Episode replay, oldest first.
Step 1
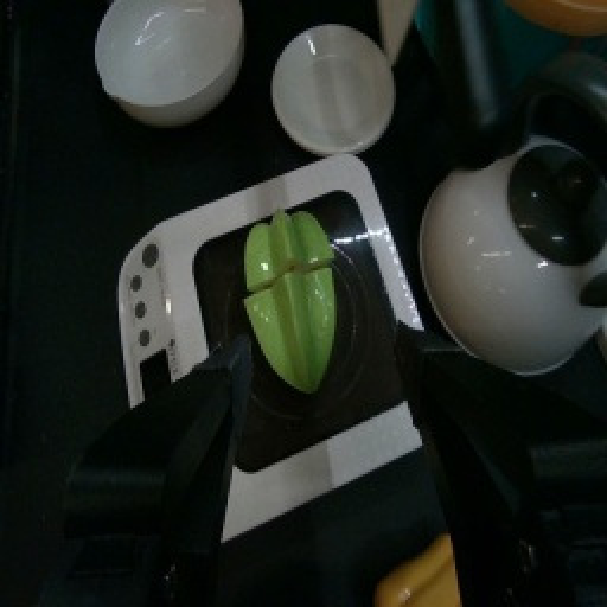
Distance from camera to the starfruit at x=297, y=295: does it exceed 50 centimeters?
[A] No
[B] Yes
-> [A]
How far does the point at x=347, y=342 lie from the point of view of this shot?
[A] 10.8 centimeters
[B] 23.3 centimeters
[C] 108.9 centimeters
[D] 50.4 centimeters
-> [B]
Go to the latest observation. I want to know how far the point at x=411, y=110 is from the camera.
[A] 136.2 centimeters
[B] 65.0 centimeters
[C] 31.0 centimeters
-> [C]
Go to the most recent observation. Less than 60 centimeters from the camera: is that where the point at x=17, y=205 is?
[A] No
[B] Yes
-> [B]
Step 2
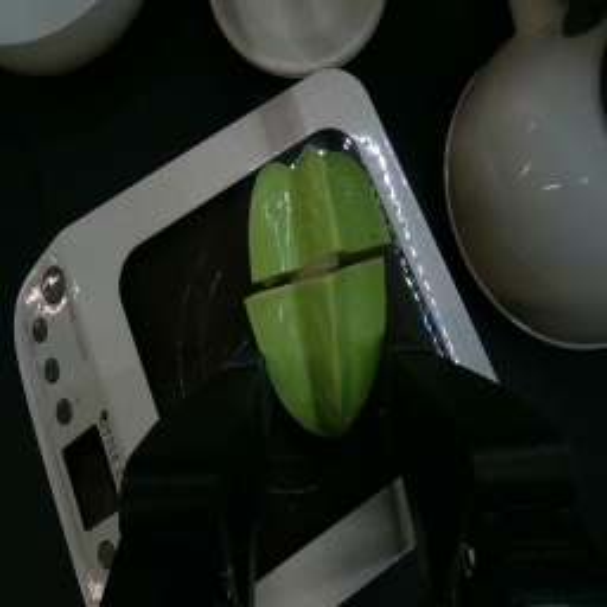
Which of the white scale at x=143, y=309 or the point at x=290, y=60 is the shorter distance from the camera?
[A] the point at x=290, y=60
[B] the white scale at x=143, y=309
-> [B]
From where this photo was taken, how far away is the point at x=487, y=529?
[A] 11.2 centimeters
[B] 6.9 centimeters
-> [B]
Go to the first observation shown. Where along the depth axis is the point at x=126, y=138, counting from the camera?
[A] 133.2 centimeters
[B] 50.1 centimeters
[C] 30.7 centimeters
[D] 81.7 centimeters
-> [C]
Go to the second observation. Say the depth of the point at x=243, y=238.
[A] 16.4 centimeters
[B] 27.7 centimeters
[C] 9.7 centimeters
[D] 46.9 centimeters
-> [A]
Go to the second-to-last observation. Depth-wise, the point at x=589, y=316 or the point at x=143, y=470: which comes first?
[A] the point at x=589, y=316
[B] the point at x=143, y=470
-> [B]
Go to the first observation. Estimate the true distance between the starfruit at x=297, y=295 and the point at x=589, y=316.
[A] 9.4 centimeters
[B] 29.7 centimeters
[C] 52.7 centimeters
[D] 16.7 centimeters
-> [D]
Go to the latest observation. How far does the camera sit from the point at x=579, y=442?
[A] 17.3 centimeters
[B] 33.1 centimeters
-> [A]
